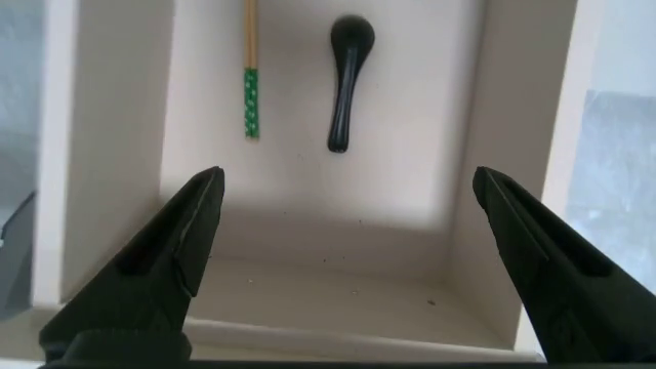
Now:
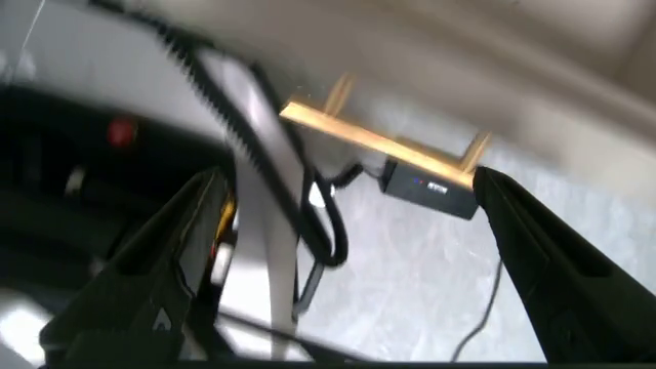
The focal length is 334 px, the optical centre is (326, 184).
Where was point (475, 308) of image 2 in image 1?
out of view
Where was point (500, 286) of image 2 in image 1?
out of view
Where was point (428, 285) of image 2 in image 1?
out of view
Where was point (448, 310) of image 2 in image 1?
out of view
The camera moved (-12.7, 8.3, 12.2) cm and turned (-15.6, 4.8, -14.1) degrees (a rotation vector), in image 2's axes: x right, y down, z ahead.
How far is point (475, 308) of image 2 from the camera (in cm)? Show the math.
In image 1: out of view, so can't triangulate
Depth: about 85.7 cm
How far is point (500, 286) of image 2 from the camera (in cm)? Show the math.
In image 1: out of view, so can't triangulate
Depth: about 81.4 cm
